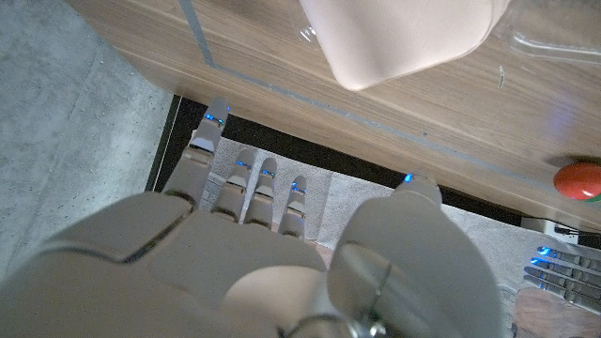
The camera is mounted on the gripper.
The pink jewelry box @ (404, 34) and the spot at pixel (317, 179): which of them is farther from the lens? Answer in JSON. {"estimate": "spot at pixel (317, 179)"}
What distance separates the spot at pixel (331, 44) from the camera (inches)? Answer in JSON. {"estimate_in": 5.5}
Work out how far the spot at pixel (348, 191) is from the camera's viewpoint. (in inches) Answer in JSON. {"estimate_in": 24.1}
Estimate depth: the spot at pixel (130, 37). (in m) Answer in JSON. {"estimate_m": 0.375}
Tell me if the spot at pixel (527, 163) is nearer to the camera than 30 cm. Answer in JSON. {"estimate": false}
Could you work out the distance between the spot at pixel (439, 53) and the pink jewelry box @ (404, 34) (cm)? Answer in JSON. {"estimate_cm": 2.1}
